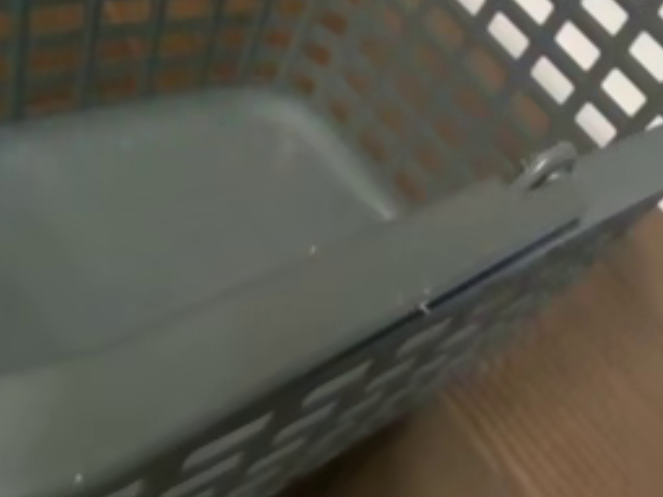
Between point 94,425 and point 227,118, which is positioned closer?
point 94,425

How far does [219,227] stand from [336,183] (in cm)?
8.8

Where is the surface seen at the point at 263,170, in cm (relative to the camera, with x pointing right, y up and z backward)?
(-3.7, 4.5, -51.1)

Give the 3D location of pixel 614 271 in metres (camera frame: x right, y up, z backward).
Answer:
(0.219, -0.018, -0.629)

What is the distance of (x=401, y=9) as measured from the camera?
0.480 m

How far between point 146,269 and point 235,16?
157 millimetres

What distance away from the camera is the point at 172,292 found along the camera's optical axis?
433 mm

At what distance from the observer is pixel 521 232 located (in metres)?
0.156

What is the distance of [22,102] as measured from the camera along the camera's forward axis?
453 millimetres

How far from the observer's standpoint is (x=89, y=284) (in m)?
0.421

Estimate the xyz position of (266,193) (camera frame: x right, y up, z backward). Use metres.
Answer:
(-0.035, 0.031, -0.500)

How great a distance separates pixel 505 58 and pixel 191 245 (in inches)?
7.48

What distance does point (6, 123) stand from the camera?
1.497 feet

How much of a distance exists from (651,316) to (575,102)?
0.861 feet

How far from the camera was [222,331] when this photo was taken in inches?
5.09

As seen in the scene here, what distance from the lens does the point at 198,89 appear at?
51.9cm

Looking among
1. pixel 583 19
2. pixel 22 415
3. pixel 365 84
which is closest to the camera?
pixel 22 415

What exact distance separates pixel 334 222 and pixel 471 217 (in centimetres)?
35.1

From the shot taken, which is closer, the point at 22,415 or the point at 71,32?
the point at 22,415

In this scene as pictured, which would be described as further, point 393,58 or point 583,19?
point 393,58

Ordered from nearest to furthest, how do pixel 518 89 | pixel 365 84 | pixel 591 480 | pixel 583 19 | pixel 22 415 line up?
pixel 22 415 < pixel 583 19 < pixel 518 89 < pixel 591 480 < pixel 365 84

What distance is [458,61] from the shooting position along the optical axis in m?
0.459

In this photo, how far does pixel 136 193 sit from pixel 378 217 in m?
0.140
